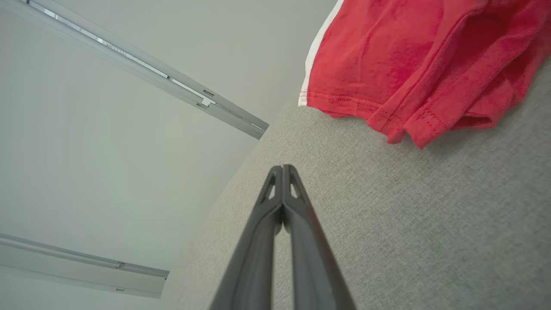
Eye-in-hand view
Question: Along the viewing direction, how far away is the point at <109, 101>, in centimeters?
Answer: About 62.8 cm

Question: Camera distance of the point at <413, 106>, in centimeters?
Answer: About 13.2 cm

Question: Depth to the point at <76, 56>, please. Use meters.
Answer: About 0.556 m

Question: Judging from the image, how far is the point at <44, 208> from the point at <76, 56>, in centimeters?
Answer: About 63.1 cm

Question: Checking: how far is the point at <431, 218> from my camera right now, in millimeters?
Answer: About 133 mm

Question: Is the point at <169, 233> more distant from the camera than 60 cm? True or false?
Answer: True

